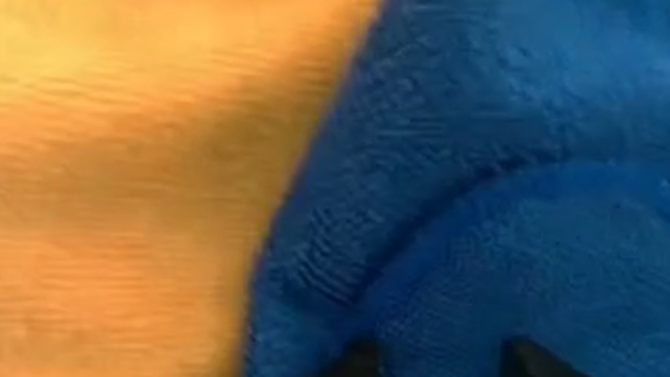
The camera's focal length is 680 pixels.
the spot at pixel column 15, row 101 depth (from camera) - 10 centimetres
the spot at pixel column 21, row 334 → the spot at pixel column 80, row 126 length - 3 centimetres
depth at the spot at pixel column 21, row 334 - 9 centimetres
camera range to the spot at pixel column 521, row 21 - 10 centimetres
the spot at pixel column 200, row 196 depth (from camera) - 10 centimetres
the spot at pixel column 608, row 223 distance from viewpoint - 10 centimetres
